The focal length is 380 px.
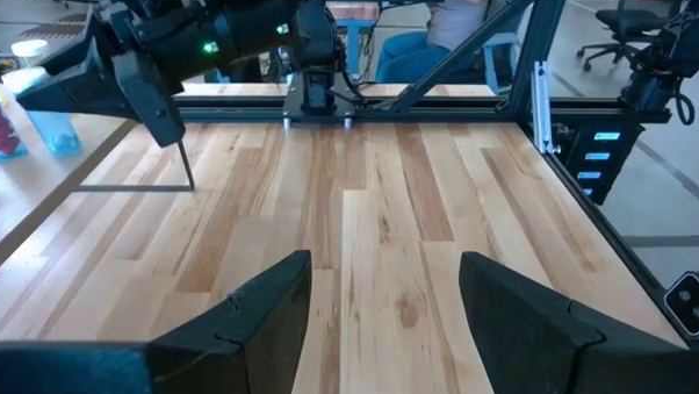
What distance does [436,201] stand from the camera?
49.4 cm

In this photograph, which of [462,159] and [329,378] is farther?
[462,159]

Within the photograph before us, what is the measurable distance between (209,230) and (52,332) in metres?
0.172

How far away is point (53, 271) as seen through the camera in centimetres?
40.2

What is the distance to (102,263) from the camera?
1.347 ft

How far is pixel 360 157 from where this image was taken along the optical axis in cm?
58.3

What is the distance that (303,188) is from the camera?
0.519 metres

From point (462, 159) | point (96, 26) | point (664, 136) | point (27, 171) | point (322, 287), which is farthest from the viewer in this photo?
point (664, 136)

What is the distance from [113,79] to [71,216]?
31.5 centimetres

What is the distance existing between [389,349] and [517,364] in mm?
271

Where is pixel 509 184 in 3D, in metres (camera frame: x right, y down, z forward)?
(0.226, -0.018, 0.525)

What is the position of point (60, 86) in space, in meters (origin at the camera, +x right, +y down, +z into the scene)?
(-0.186, -0.071, 0.247)

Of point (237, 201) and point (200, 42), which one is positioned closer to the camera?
point (200, 42)

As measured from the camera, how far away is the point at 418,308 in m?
0.362

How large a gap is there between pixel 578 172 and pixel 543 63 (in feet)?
0.804

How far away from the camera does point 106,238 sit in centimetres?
44.2

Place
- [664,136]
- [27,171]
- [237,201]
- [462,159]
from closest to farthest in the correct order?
[27,171]
[237,201]
[462,159]
[664,136]

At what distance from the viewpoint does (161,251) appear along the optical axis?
1.393ft

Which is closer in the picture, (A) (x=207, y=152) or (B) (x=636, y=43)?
(A) (x=207, y=152)

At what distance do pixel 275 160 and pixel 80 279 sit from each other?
0.284m

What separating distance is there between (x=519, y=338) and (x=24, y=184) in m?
0.342

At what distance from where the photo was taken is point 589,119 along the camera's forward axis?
664 millimetres

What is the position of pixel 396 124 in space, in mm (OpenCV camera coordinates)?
(84, -128, 669)
